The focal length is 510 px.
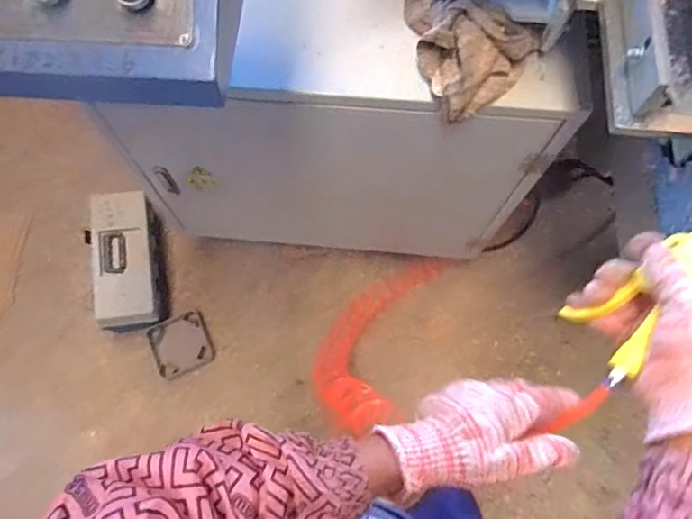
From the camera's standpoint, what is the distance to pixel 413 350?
1389mm

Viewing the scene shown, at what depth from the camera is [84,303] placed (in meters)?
1.348

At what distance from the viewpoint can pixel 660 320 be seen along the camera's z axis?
0.389 m

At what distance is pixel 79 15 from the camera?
38.9 centimetres

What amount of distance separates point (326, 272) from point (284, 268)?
12.1 cm

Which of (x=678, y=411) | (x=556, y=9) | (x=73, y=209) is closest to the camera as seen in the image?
(x=678, y=411)

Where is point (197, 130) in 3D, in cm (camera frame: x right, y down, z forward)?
(-32.1, -27.9, 107.7)

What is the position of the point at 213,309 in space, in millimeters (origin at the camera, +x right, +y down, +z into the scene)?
(-370, 140, 1395)

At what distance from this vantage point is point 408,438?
391mm

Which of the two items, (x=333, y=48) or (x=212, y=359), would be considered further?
(x=212, y=359)

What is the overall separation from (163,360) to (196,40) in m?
1.068

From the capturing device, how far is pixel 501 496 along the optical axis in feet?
4.060

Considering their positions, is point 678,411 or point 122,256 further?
point 122,256

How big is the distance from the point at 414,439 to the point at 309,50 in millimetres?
600

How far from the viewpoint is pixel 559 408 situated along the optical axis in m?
0.416

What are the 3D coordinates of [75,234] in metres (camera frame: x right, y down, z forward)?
(-0.764, -0.070, 1.385)

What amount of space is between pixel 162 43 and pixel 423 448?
1.207 ft

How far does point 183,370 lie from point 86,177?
61.9cm

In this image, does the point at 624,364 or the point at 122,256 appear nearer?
the point at 624,364

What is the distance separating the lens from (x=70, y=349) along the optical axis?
1219mm

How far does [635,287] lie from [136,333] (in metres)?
1.183

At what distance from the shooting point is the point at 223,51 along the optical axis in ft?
1.367

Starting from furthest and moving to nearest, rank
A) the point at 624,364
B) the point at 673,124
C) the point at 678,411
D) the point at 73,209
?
the point at 73,209
the point at 673,124
the point at 624,364
the point at 678,411
